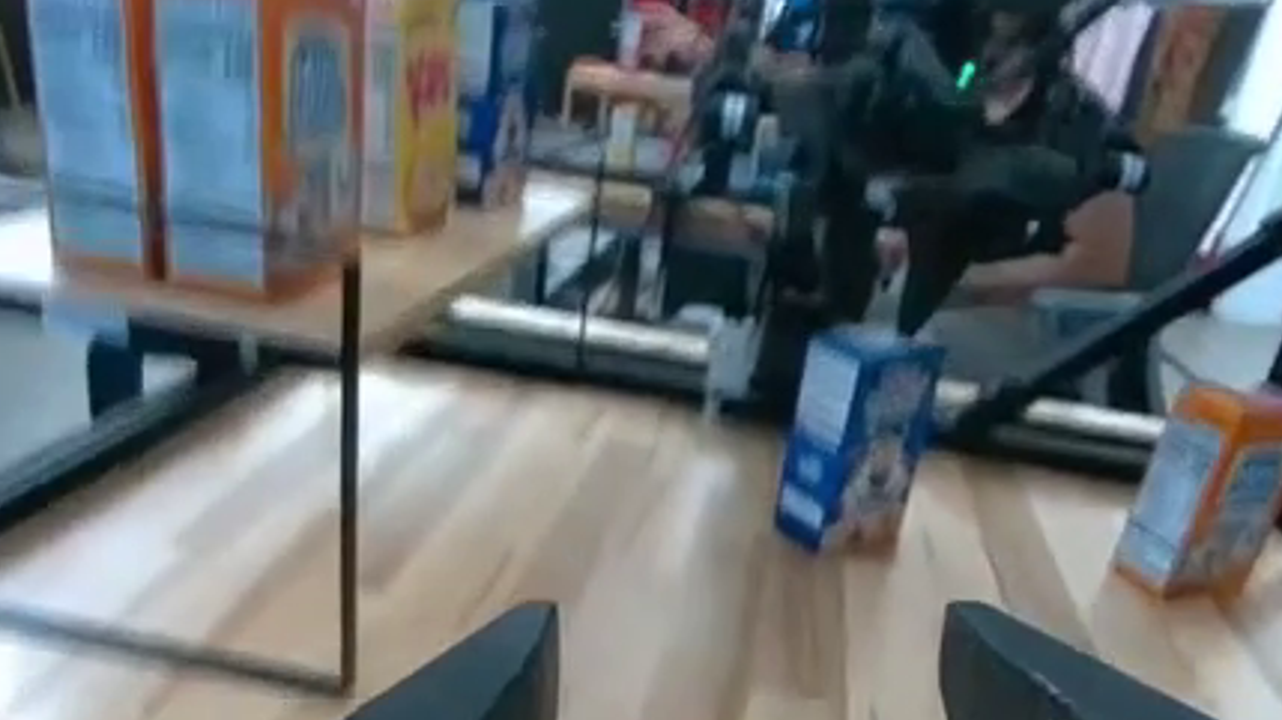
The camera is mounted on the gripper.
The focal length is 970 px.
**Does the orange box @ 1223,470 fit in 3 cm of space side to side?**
nope

